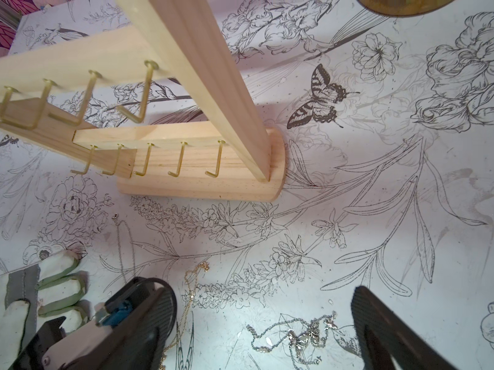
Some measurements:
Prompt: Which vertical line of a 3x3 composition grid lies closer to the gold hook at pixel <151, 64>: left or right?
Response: Left.

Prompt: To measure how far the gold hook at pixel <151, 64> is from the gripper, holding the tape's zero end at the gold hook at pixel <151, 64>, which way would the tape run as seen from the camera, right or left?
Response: Right.

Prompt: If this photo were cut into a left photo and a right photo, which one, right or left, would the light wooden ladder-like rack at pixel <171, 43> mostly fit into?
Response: Left.

